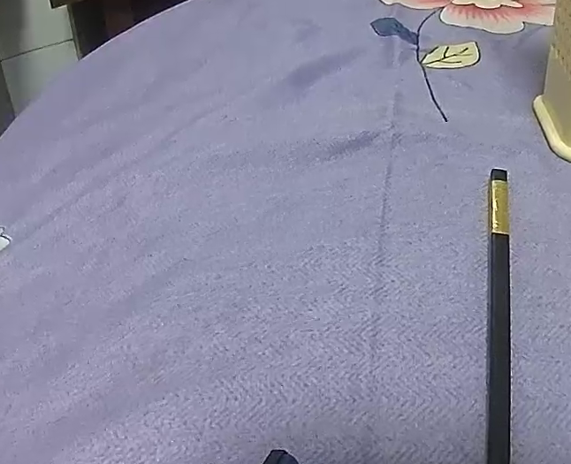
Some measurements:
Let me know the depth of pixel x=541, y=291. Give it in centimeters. The depth is 16.1 centimeters.
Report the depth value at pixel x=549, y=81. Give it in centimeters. Looks like 23.6 centimeters.
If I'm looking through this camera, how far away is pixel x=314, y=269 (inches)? Its depth is about 7.1 inches.
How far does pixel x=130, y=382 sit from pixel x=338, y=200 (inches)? ~4.0 inches
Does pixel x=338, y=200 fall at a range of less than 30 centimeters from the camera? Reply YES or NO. YES.
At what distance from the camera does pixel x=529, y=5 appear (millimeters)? The camera is 380 millimeters from pixel x=529, y=5.
